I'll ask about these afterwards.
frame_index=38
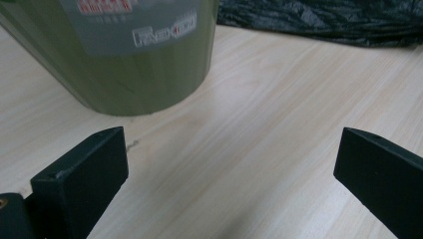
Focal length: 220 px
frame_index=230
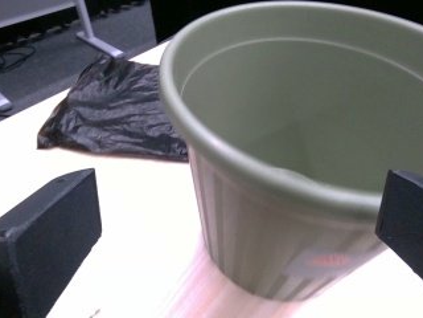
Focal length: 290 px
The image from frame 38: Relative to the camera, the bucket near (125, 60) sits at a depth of 15.2 centimeters.
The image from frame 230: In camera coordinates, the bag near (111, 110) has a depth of 44.6 centimeters.
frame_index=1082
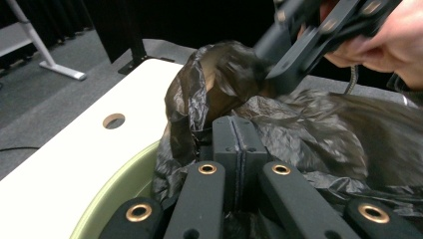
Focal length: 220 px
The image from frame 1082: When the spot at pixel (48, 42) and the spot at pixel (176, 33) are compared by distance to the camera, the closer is the spot at pixel (176, 33).
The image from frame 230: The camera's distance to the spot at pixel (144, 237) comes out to 31.2 centimeters.
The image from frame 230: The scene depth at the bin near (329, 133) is 29.2 centimeters.
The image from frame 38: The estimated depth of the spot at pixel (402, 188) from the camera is 6.4 centimeters.
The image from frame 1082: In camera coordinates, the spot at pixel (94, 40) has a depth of 218.9 centimeters.
